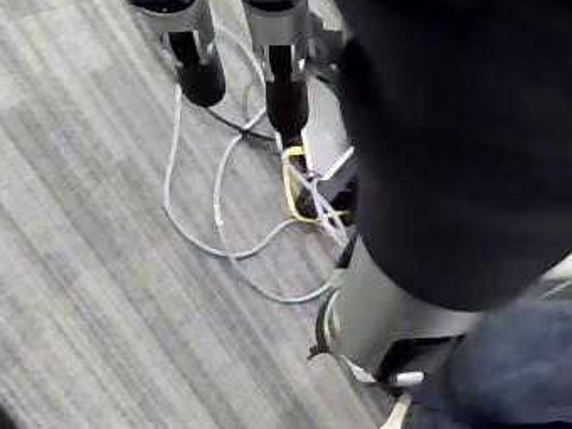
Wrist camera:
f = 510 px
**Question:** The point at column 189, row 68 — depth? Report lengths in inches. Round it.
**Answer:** The point at column 189, row 68 sits about 7 in away.

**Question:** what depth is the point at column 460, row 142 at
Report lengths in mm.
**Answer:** Estimated at 70 mm.

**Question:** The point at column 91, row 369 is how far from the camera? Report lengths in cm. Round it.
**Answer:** The point at column 91, row 369 sits about 60 cm away.

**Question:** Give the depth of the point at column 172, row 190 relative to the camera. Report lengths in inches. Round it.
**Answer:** Approximately 26 in.

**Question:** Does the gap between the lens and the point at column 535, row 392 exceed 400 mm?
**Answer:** yep

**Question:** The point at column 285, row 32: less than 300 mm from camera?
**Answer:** yep

